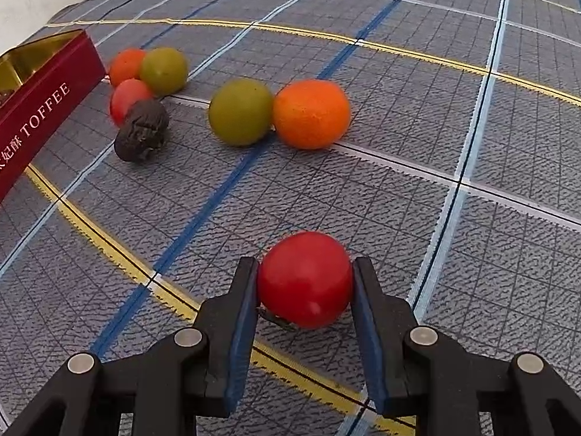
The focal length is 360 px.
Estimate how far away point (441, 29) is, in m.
0.271
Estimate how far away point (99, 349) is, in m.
0.126
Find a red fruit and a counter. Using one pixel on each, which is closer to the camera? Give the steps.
Red fruit: at (305, 279), depth ~ 10.5 cm
Counter: at (513, 141), depth ~ 17.7 cm
Comparison: 10.5 < 17.7
Closer: red fruit
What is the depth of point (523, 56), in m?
0.236
